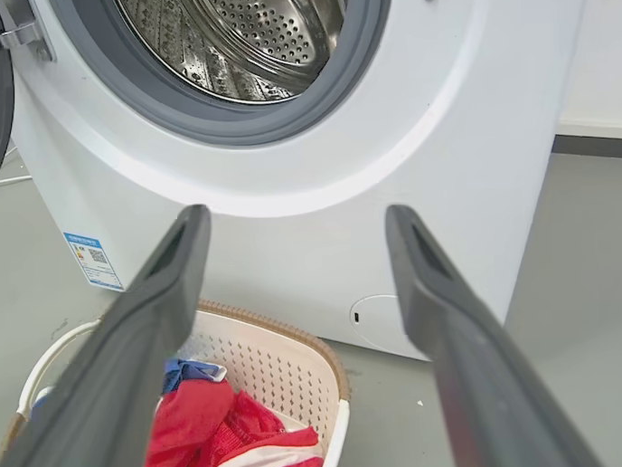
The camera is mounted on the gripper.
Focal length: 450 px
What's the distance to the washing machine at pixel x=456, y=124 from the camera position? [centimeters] approx. 36.1 centimeters
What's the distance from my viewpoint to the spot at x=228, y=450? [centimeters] approx. 48.4 centimeters
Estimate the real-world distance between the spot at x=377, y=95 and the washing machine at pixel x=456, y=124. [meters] approx. 0.072 meters
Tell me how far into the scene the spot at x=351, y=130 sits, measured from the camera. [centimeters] approx. 41.5 centimeters
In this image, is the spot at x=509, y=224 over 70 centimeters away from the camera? nope
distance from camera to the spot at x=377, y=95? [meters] approx. 0.385 meters
